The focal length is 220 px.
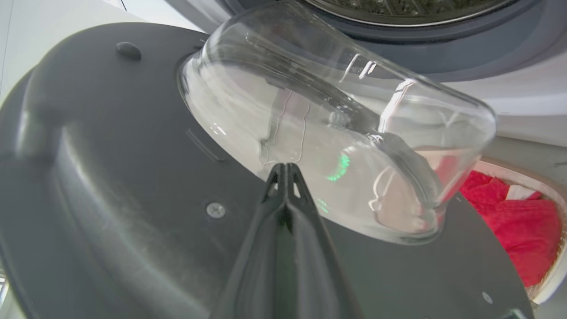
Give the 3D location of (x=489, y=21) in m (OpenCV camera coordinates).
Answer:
(0.223, -0.145, 0.221)

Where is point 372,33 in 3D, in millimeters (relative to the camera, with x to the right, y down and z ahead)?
(155, -210, 366)

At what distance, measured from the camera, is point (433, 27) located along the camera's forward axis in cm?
30.2

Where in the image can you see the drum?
[398,7]

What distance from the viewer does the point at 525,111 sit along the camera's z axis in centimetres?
26.9

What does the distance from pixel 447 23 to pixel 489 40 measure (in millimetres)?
88

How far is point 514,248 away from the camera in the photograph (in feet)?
1.224

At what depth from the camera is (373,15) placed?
0.376 metres

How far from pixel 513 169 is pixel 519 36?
0.882 feet

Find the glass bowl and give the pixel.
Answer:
(319,110)

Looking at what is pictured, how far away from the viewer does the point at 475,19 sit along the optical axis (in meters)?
0.242

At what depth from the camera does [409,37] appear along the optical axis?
0.327m

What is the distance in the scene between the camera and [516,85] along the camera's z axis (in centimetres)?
24.6

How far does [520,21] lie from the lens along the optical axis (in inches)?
7.36
